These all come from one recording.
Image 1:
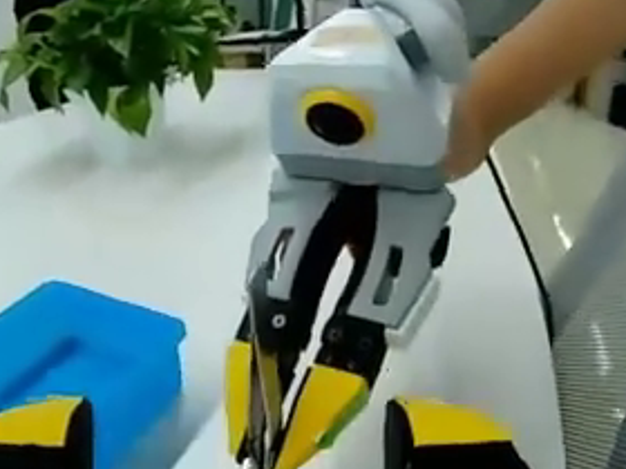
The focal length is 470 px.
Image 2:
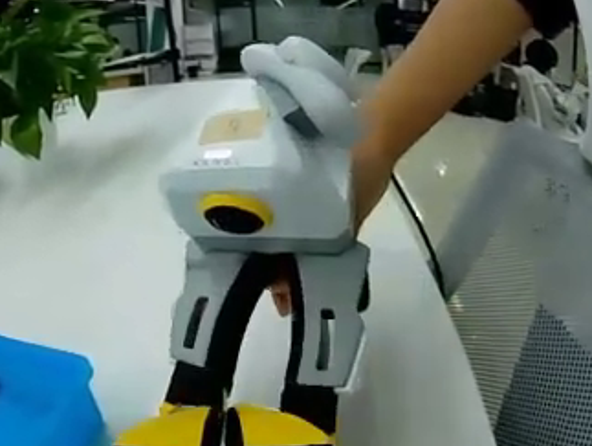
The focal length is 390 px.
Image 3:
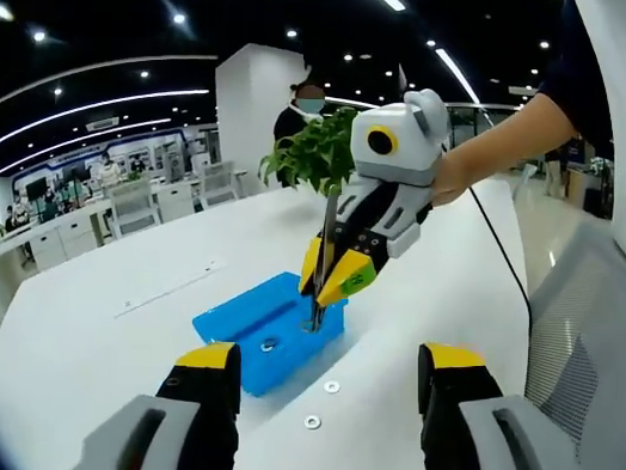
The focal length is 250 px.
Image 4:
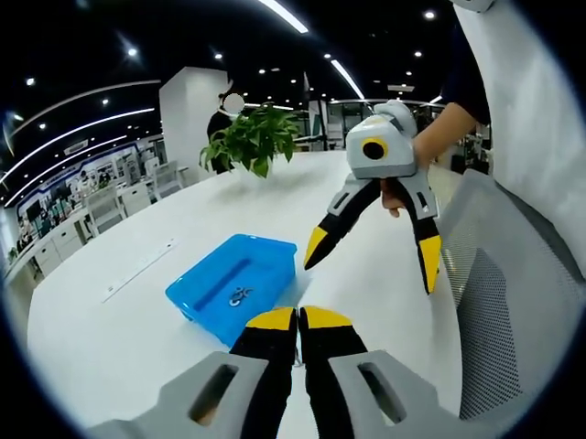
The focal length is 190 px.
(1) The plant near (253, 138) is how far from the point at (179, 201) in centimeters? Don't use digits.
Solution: forty-nine centimetres
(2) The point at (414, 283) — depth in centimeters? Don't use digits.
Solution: twenty-four centimetres
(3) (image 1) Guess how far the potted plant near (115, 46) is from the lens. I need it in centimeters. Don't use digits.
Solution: fifty-four centimetres
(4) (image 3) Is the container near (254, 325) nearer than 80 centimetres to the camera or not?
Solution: yes
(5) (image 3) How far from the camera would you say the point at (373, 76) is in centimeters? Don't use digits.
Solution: four hundred thirty-three centimetres
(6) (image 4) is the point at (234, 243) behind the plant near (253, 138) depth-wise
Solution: no
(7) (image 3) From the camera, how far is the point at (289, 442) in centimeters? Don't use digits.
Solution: seventeen centimetres
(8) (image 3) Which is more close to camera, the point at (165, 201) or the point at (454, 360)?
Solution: the point at (454, 360)
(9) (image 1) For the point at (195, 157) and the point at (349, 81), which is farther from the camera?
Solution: the point at (195, 157)
